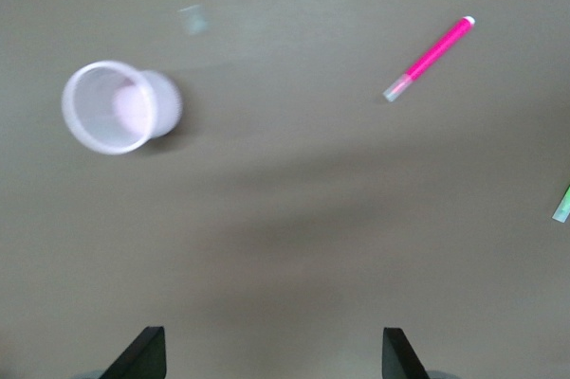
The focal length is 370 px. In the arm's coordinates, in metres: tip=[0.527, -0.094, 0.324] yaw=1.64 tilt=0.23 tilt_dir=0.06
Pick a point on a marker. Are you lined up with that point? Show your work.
Marker: pixel (465, 24)
Spot straight below the gripper: (290, 164)
Error right in the picture ~ 0.209 m
Error up in the picture ~ 0.167 m
Picture right, in the arm's axes = (cos(yaw), sin(yaw)) = (cos(1.64), sin(1.64)) = (-0.069, 0.998)
Picture up, in the arm's axes = (-sin(yaw), cos(yaw)) = (-0.998, -0.069)
Move = error right * picture right + error up * picture up = 0.209 * (-0.069, 0.998) + 0.167 * (-0.998, -0.069) = (-0.181, 0.197) m
New position = tip + move = (0.527, -0.094) + (-0.181, 0.197) = (0.346, 0.103) m
Distance to move = sqrt((-0.181)**2 + 0.197**2) = 0.268 m
Lined up (within 0.02 m)? 0.268 >= 0.02, so no
